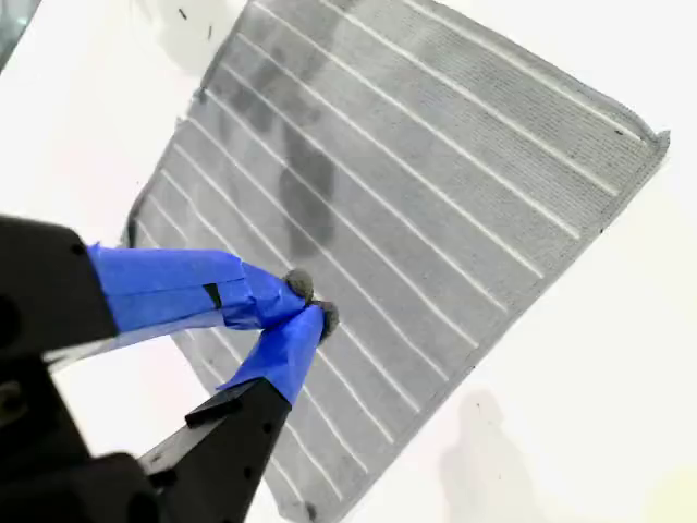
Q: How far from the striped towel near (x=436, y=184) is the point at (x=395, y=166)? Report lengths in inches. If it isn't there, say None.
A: That's roughly 1.1 inches.
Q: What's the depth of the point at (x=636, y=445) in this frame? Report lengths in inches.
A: Maybe 8.7 inches.
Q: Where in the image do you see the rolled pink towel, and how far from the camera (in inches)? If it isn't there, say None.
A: None
